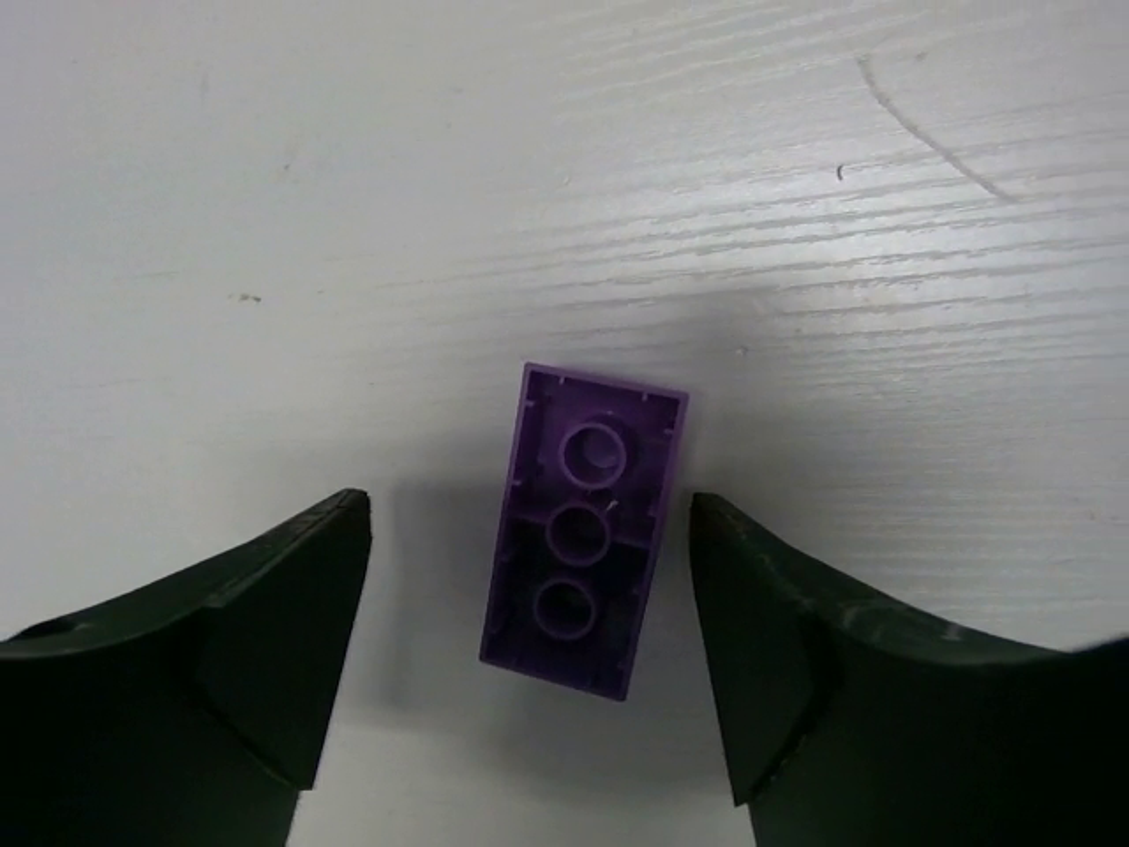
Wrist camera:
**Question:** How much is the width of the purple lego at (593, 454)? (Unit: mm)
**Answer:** ~33 millimetres.

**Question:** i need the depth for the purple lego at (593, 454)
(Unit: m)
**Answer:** ~0.147 metres.

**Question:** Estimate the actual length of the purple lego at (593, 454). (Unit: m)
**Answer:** ~0.066 metres.

